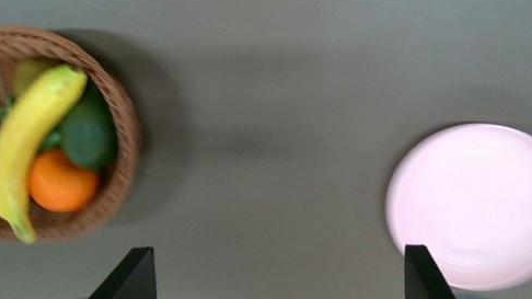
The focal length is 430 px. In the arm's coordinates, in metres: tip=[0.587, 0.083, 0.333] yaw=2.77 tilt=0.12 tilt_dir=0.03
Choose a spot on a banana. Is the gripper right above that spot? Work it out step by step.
Banana: at (56, 91)
Spot straight below the gripper: (328, 103)
Gap right in the picture ≈ -0.270 m
Gap up in the picture ≈ 0.028 m
Picture right, in the arm's axes = (cos(yaw), sin(yaw)) = (cos(2.77), sin(2.77)) = (-0.932, 0.363)
Picture up, in the arm's axes = (-sin(yaw), cos(yaw)) = (-0.363, -0.932)
Move = gap right × picture right + gap up × picture up = -0.270 × (-0.932, 0.363) + 0.028 × (-0.363, -0.932) = (0.241, -0.124) m
Target = tip + move = (0.587, 0.083) + (0.241, -0.124) = (0.828, -0.041) m
Length of the move = √(0.241² + (-0.124)²) = 0.271 m
Lined up (within 0.02 m)? 0.271 ≥ 0.02, so no
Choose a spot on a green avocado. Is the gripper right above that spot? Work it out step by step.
Green avocado: at (88, 129)
Spot straight below the gripper: (328, 103)
Gap right in the picture ≈ -0.249 m
Gap up in the picture ≈ -0.016 m
Picture right, in the arm's axes = (cos(yaw), sin(yaw)) = (cos(2.77), sin(2.77)) = (-0.932, 0.363)
Picture up, in the arm's axes = (-sin(yaw), cos(yaw)) = (-0.363, -0.932)
Move = gap right × picture right + gap up × picture up = -0.249 × (-0.932, 0.363) + (-0.016) × (-0.363, -0.932) = (0.238, -0.075) m
Target = tip + move = (0.587, 0.083) + (0.238, -0.075) = (0.825, 0.008) m
Length of the move = √(0.238² + (-0.075)²) = 0.250 m
Lined up (within 0.02 m)? 0.250 ≥ 0.02, so no
